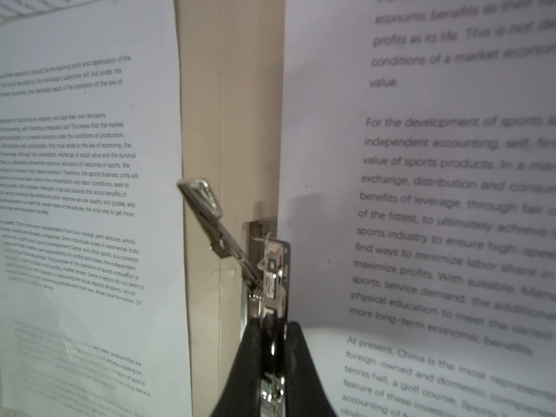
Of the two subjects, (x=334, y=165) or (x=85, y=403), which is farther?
(x=85, y=403)

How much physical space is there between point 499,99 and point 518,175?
0.087 feet

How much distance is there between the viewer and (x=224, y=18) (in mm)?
108

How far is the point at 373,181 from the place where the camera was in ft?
0.325

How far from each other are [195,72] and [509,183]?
0.463ft

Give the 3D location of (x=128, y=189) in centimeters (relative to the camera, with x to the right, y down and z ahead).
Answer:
(-9.1, -1.1, 13.9)

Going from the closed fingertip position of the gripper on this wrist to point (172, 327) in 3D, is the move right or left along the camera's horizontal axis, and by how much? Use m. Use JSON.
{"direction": "left", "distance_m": 0.063}

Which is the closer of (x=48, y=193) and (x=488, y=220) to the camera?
(x=488, y=220)

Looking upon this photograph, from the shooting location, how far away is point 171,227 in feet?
0.438

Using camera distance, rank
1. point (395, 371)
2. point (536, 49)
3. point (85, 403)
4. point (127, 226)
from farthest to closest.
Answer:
1. point (85, 403)
2. point (127, 226)
3. point (395, 371)
4. point (536, 49)

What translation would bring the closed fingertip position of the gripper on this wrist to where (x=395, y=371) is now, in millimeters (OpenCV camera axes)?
(56, 21, 13)

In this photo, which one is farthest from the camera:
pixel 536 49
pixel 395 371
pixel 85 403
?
pixel 85 403

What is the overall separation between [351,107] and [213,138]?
67mm

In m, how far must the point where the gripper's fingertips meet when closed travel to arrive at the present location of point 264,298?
0.014

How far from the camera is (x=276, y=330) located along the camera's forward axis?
0.297 feet

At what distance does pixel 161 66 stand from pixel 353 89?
0.326 feet

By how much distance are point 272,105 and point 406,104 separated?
0.055 meters

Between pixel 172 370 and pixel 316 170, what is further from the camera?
pixel 172 370

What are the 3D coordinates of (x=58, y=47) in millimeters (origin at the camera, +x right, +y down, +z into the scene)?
(-136, -94, 140)

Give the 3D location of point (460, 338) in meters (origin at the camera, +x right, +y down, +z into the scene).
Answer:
(0.076, 0.050, 0.099)

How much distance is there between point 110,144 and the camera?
139 millimetres

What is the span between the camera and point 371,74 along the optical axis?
94 mm

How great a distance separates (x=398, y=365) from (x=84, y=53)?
23.0 centimetres

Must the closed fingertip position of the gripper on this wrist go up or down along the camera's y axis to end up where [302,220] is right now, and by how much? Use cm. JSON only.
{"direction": "up", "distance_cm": 4.3}

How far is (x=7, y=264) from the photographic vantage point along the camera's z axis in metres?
0.187

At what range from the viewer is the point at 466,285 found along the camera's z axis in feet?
0.314

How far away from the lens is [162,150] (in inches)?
5.04
